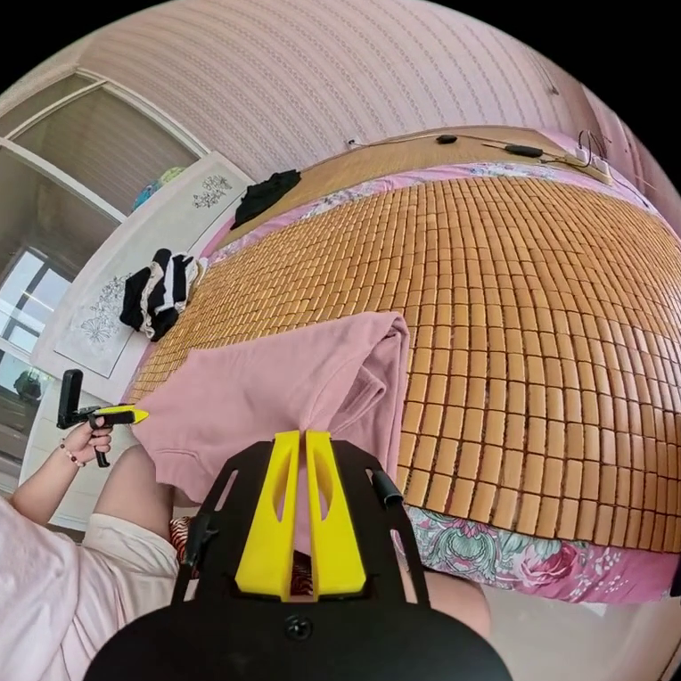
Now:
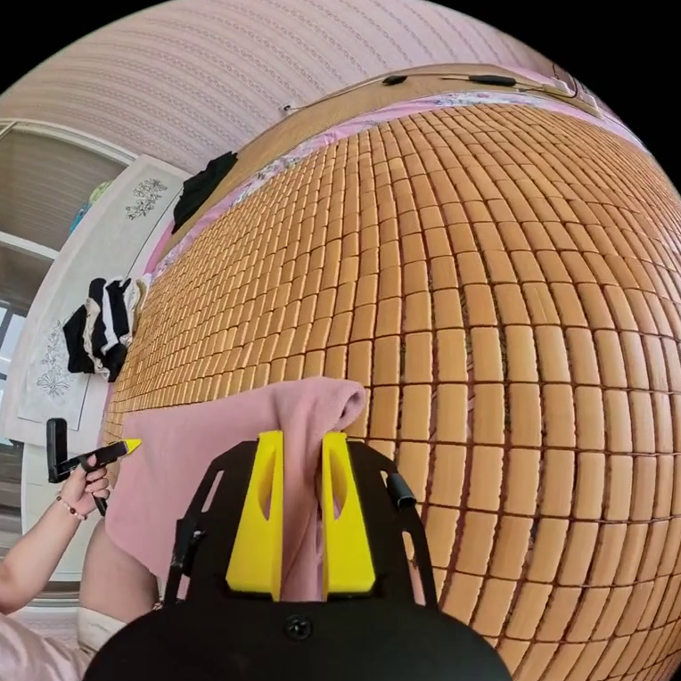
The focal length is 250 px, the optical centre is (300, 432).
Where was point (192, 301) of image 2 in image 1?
[265, 281]
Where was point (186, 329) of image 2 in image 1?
[259, 298]
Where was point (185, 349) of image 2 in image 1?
[258, 312]
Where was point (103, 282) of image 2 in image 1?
[169, 252]
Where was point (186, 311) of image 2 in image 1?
[259, 287]
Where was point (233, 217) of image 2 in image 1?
[303, 228]
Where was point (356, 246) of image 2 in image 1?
[399, 264]
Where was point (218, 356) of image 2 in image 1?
[292, 315]
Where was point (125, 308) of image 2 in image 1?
[185, 280]
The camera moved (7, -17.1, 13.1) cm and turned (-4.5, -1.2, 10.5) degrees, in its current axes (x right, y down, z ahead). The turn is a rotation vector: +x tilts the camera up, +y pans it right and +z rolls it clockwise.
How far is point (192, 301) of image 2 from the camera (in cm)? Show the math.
Match in image 1: (265, 281)
Lens distortion: too large to triangulate
Depth ≈ 49.0 cm
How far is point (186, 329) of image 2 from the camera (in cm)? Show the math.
Match in image 1: (259, 298)
Lens distortion: too large to triangulate
Depth ≈ 47.0 cm
